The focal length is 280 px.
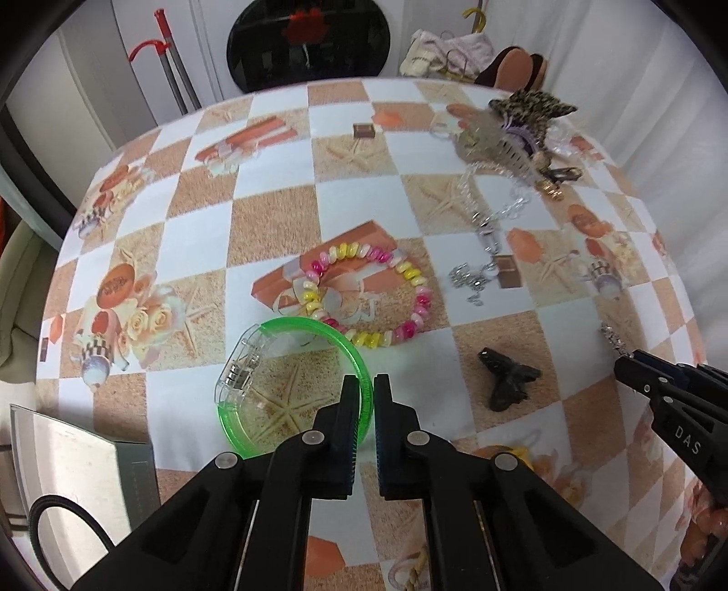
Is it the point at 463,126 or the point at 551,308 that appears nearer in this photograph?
the point at 551,308

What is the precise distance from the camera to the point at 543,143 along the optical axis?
0.696 feet

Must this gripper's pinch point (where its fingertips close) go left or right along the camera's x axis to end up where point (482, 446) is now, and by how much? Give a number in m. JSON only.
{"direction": "right", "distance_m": 0.065}

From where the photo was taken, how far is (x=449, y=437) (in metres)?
0.136

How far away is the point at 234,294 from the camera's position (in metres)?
0.162

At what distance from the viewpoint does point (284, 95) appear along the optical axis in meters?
0.245

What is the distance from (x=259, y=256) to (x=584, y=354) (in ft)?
0.776

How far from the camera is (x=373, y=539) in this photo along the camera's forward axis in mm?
114

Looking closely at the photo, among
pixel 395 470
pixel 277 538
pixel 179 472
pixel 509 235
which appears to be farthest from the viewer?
pixel 509 235

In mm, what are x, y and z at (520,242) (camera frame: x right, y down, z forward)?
(115, -52, 186)

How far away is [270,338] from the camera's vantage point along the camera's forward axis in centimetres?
14.8

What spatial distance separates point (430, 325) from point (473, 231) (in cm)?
8.1

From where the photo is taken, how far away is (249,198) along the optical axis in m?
0.190

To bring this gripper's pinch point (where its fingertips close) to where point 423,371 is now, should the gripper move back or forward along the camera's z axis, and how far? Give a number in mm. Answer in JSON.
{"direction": "forward", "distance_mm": 19}

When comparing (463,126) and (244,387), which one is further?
(463,126)

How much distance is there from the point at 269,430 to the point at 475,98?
0.408 metres

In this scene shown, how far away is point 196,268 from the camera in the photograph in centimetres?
16.8

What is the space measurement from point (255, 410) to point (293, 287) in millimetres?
75

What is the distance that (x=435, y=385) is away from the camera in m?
0.147

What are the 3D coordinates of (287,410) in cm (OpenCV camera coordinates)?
(-4.3, 5.3, 13.9)

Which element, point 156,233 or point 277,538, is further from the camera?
point 156,233

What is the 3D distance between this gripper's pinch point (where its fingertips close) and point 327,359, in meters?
0.030

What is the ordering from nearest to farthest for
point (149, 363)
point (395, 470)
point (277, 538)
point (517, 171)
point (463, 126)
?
point (277, 538) → point (395, 470) → point (149, 363) → point (517, 171) → point (463, 126)

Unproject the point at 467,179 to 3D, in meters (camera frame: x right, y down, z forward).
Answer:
(0.084, -0.110, 0.207)

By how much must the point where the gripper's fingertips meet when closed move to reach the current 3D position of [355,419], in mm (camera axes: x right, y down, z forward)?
(-4, 2, -41)

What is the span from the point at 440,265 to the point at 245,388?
13.7cm

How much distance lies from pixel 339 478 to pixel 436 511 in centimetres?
2.8
